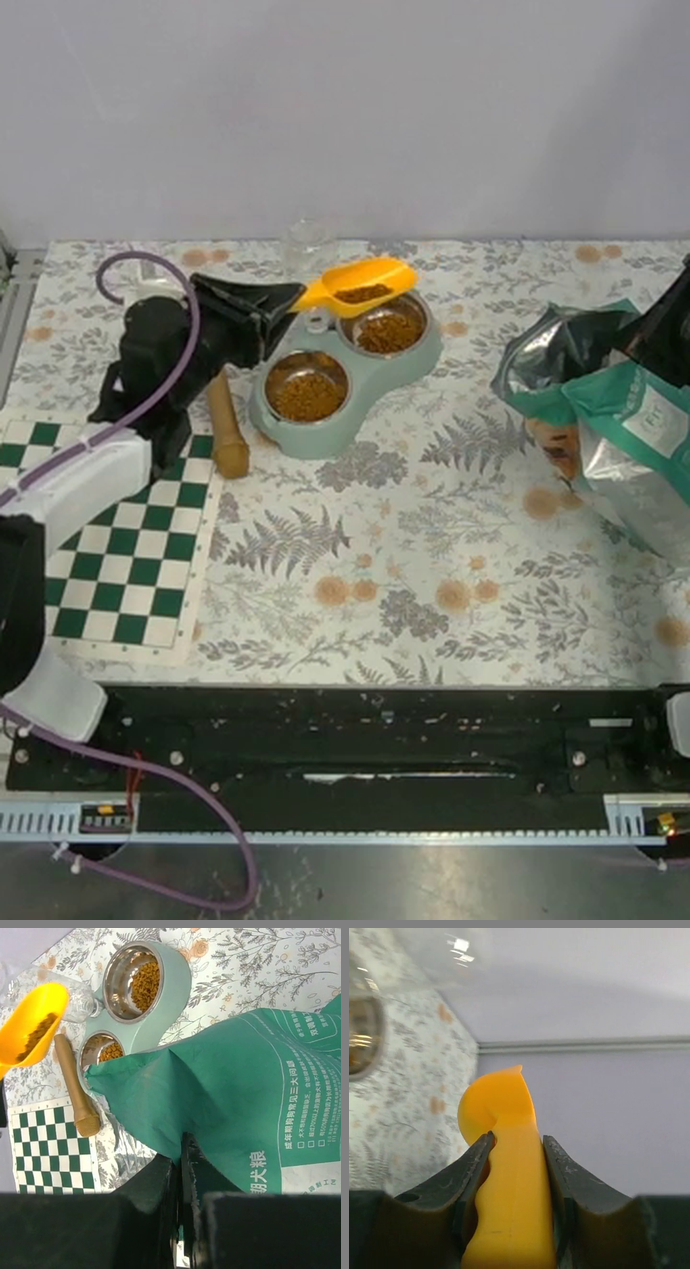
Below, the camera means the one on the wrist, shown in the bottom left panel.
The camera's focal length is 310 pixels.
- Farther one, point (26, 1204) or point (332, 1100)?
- Point (332, 1100).
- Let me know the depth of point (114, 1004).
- 0.549 m.
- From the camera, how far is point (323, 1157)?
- 0.156 m.
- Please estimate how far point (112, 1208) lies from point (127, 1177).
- 0.595 m.
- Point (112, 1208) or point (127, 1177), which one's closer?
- Point (112, 1208).
